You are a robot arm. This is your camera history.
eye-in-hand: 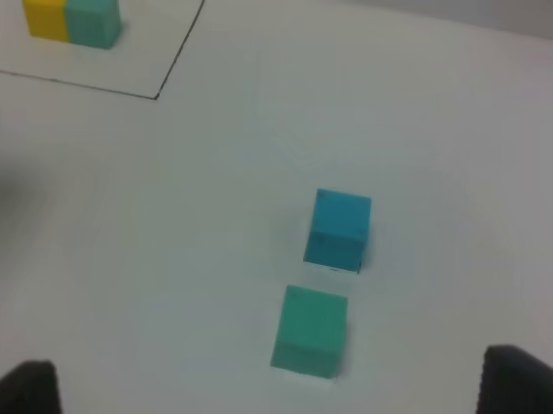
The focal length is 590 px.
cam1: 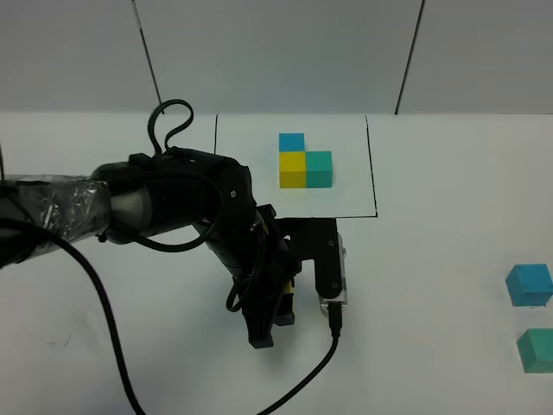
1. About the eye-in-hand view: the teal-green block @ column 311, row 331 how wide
40 mm
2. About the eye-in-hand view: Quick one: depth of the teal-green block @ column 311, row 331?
349 mm
